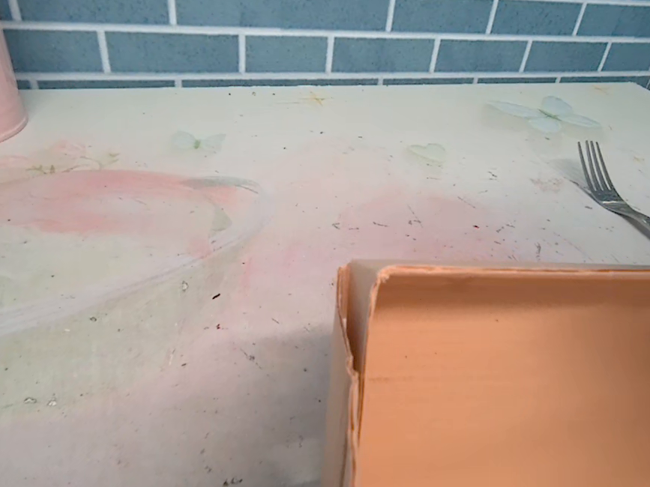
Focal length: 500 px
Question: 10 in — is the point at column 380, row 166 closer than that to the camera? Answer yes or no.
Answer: no

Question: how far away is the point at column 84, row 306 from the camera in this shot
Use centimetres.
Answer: 27.1 cm

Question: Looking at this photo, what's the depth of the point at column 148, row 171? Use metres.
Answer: 0.384 m

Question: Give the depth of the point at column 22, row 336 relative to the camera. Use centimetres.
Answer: 25.1 cm

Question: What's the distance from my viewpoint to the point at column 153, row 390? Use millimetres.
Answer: 232 mm

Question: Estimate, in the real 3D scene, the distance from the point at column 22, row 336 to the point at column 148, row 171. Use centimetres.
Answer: 16.2 cm

